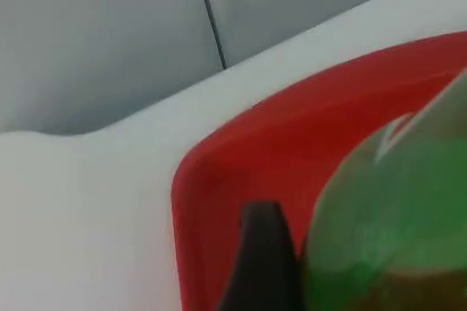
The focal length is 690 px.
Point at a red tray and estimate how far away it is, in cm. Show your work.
Position in the image: (282, 148)
Endpoints: (176, 252), (456, 33)
Span in pixels = √((456 - 176)² + (252 - 33)²) = 355 px
Real span ≈ 16.7 cm
Distance from the camera = focal length × real span / span in pixels = 690 × 16.7 / 355 = 32.5 cm
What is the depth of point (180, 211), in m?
0.31
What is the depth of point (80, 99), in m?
0.38
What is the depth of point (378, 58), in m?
0.33
